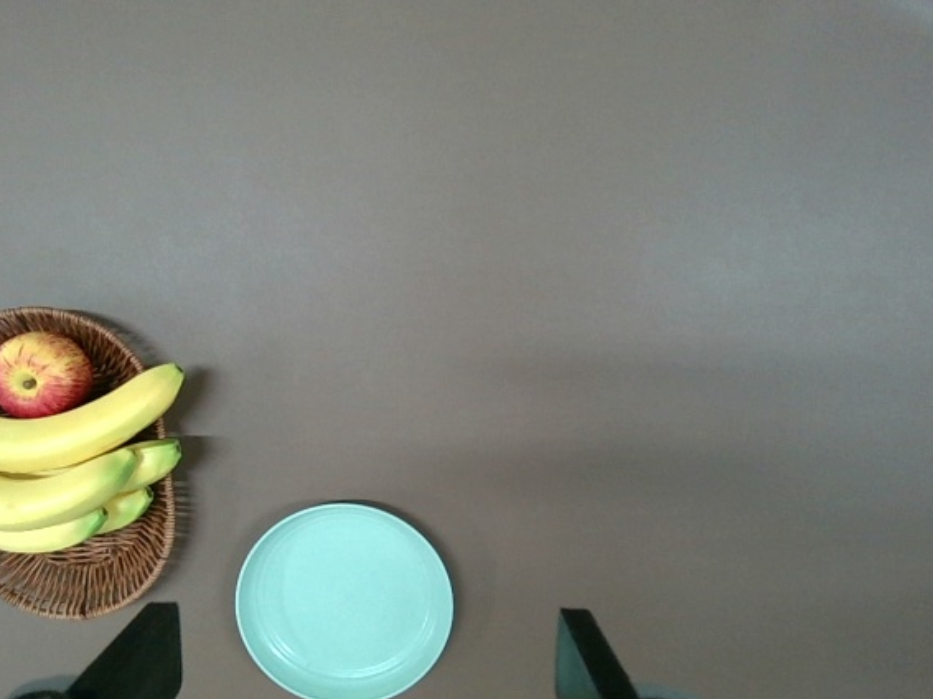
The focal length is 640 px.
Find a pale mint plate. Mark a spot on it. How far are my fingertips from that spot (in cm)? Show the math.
Where the fingertips would meet: at (370, 644), depth: about 16.4 cm
Pale mint plate: at (345, 594), depth: about 60.1 cm
Ahead = object depth - fingertip depth = 60.1 - 16.4 = 43.7 cm
Right of the fingertips: about -5.1 cm
Down from the fingertips: about 11.8 cm
Distance = sqrt(ahead^2 + right^2 + down^2) = sqrt(43.7^2 + (-5.1)^2 + 11.8^2) = 45.6 cm
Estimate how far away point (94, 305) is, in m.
0.562
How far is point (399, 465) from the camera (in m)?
0.586
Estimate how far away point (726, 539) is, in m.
0.597
